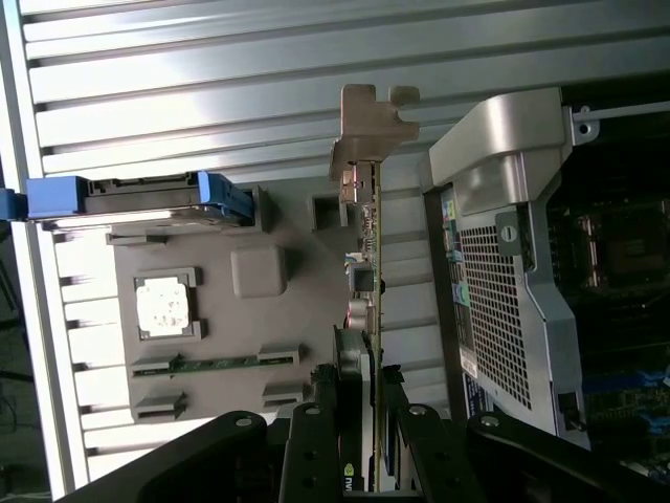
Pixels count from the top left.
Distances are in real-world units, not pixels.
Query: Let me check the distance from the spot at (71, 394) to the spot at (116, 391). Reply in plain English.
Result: The direct distance between the spot at (71, 394) and the spot at (116, 391) works out to 0.042 meters.
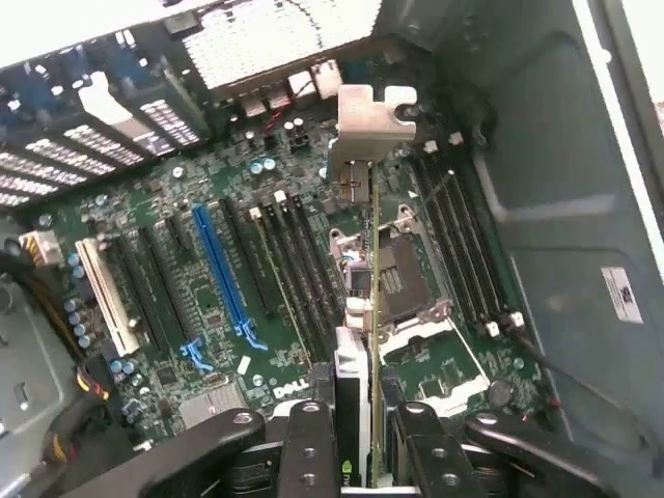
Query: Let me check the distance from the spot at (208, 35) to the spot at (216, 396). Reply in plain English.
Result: The direct distance between the spot at (208, 35) and the spot at (216, 396) works out to 0.234 meters.
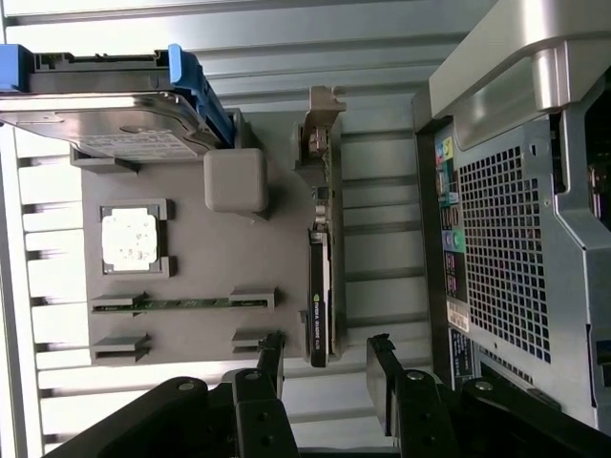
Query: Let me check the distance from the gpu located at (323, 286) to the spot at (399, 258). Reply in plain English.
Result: The direct distance between the gpu located at (323, 286) and the spot at (399, 258) works out to 0.108 meters.
